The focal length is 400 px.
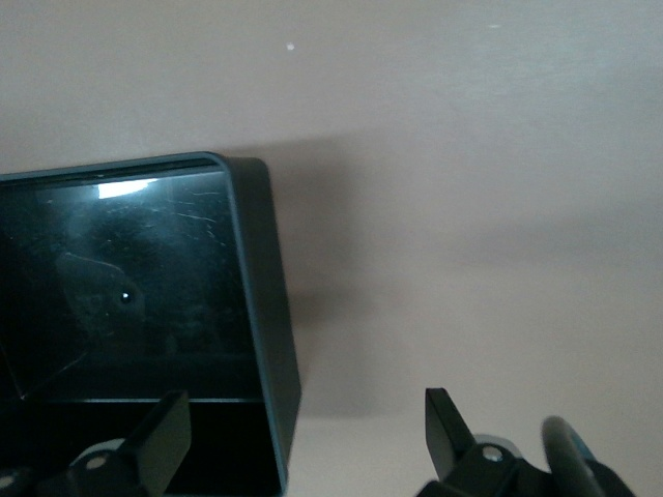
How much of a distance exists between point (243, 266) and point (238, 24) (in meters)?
0.181

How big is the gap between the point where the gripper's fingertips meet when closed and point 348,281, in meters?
0.170

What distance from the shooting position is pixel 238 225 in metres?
0.219

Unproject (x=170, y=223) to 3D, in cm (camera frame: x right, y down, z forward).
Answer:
(-13.4, -2.2, 32.6)

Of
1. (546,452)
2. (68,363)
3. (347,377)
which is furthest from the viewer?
(68,363)

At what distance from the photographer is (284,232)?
12.68 inches

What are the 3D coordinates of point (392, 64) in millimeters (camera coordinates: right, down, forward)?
(40, -129, 278)

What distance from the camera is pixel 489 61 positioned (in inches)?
10.59

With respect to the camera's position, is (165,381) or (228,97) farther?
(165,381)

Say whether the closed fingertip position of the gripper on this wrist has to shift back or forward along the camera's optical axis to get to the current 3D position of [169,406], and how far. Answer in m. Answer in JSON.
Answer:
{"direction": "back", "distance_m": 0.029}

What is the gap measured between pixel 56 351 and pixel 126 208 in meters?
0.168

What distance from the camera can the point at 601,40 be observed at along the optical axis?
0.257 metres

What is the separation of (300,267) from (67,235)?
0.668 ft

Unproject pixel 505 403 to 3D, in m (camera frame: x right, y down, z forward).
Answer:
(0.146, 0.131, 0.341)

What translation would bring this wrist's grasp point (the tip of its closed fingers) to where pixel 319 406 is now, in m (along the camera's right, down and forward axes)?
(-0.003, 0.084, 0.204)

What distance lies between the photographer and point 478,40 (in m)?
0.267

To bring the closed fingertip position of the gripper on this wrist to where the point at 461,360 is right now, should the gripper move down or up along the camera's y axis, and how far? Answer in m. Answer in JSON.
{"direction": "down", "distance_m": 0.033}

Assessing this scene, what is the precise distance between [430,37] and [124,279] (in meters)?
0.309

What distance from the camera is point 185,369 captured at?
364 millimetres

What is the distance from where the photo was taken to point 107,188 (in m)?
0.324

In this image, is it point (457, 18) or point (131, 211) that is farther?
point (131, 211)

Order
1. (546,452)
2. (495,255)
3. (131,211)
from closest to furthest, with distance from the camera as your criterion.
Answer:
1. (546,452)
2. (495,255)
3. (131,211)

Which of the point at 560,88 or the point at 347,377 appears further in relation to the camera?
the point at 347,377

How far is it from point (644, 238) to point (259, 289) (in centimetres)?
27.7

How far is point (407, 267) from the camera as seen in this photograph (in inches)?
12.53

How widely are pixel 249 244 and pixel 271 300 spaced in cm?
5.9

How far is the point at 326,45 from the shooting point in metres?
0.280
